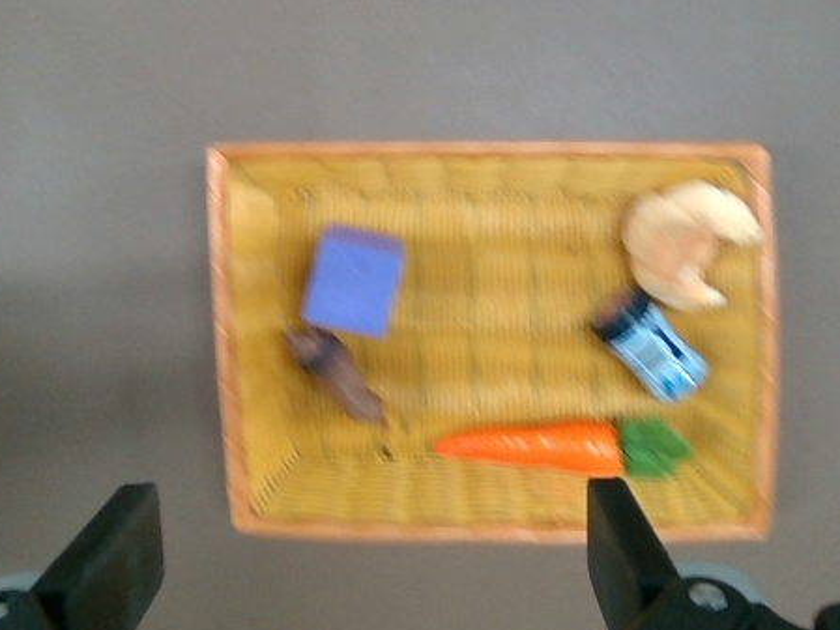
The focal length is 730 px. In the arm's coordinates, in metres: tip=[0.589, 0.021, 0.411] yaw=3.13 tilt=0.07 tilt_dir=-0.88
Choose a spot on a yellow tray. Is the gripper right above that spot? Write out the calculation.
Yellow tray: pixel (506, 225)
Spot straight below the gripper: (431, 271)
Error right in the image ≈ 0.059 m
Error up in the image ≈ 0.036 m
Image right, in the arm's axes = (cos(yaw), sin(yaw)) = (cos(3.13), sin(3.13)) = (-1.000, 0.012)
Image up, in the arm's axes = (-sin(yaw), cos(yaw)) = (-0.012, -1.000)
Move = error right · image right + error up · image up = 0.059 · (-1.000, 0.012) + 0.036 · (-0.012, -1.000) = (-0.059, -0.035) m
Goal = tip + move = (0.589, 0.021) + (-0.059, -0.035) = (0.530, -0.014) m
Distance to move = √((-0.059)² + (-0.035)²) = 0.069 m
Lined up (within 0.02 m)? 0.069 ≥ 0.02, so no
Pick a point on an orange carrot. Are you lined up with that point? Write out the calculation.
Orange carrot: pixel (580, 447)
Spot straight below the gripper: (431, 271)
Error right in the image ≈ 0.114 m
Error up in the image ≈ -0.135 m
Image right, in the arm's axes = (cos(yaw), sin(yaw)) = (cos(3.13), sin(3.13)) = (-1.000, 0.012)
Image up, in the arm's axes = (-sin(yaw), cos(yaw)) = (-0.012, -1.000)
Move = error right · image right + error up · image up = 0.114 · (-1.000, 0.012) + (-0.135) · (-0.012, -1.000) = (-0.112, 0.136) m
Goal = tip + move = (0.589, 0.021) + (-0.112, 0.136) = (0.477, 0.157) m
Distance to move = √((-0.112)² + 0.136²) = 0.176 m
Lined up (within 0.02 m)? 0.176 ≥ 0.02, so no
